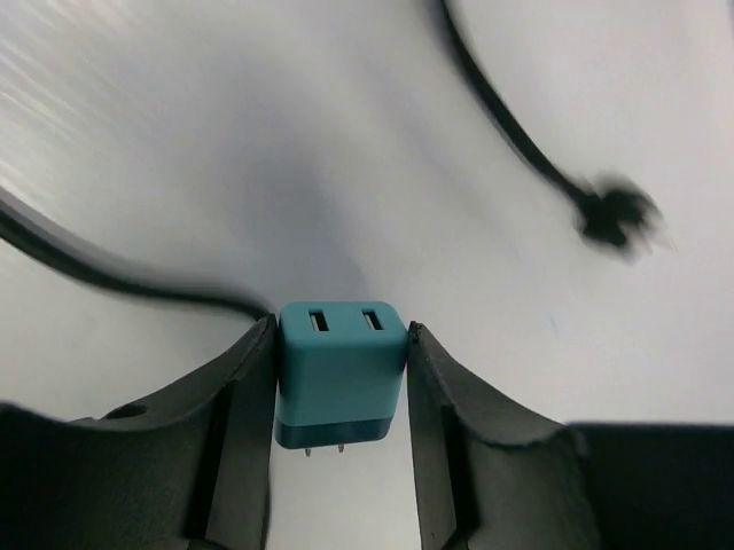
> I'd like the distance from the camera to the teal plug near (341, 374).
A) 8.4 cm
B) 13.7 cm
B
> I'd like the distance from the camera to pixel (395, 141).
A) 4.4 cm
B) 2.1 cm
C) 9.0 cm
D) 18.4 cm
D
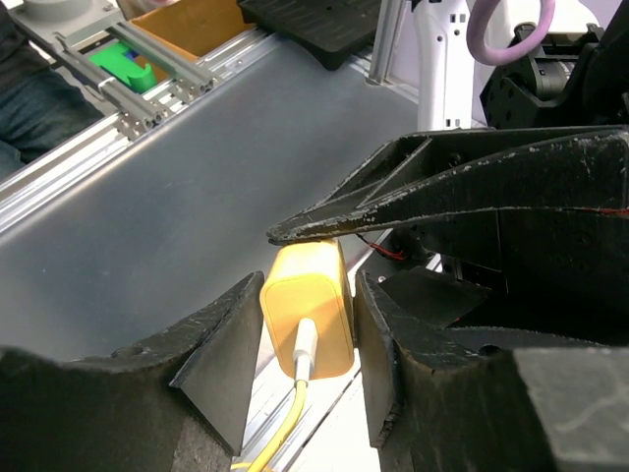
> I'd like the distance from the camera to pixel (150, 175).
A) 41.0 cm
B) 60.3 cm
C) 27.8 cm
B
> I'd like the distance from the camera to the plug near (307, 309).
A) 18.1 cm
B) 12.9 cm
B
